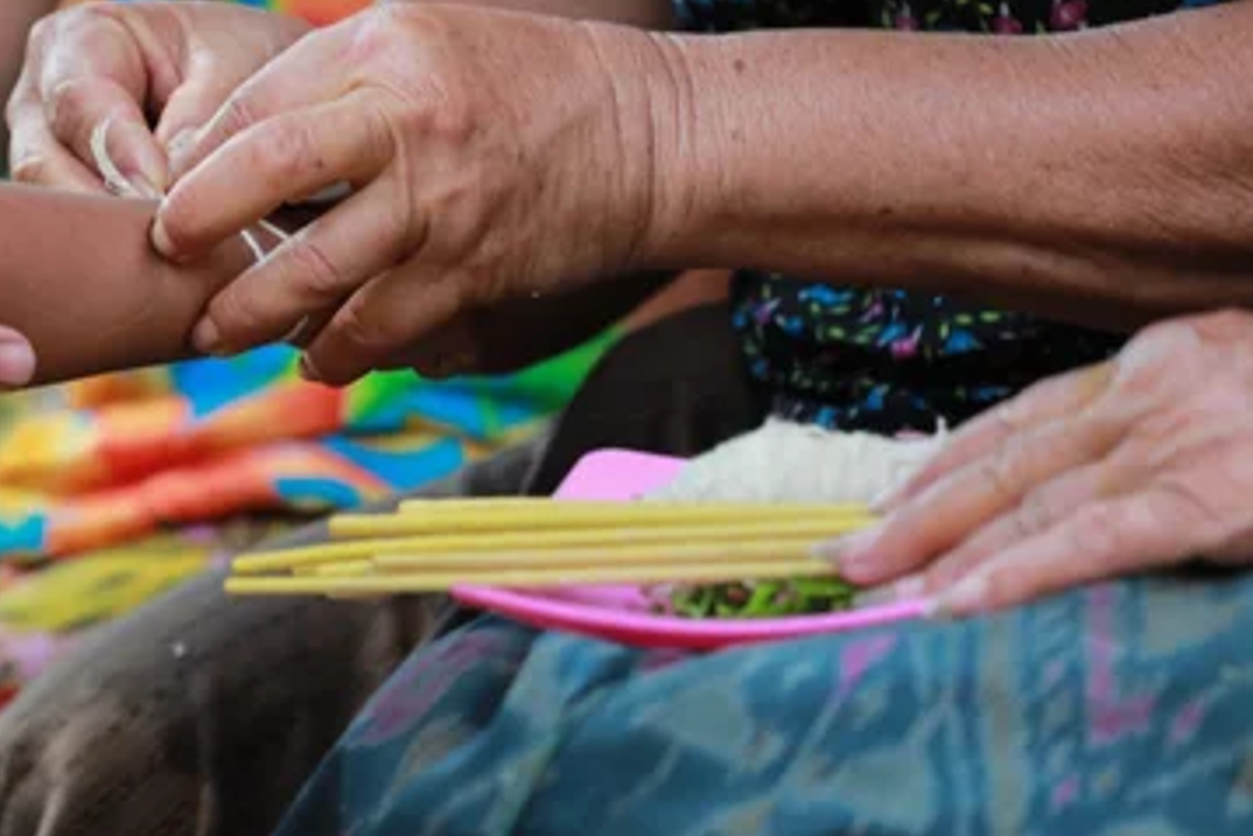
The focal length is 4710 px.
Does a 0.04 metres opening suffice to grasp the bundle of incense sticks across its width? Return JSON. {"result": true}
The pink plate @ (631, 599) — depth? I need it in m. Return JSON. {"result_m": 1.34}
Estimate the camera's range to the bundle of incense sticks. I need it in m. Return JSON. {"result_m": 1.34}
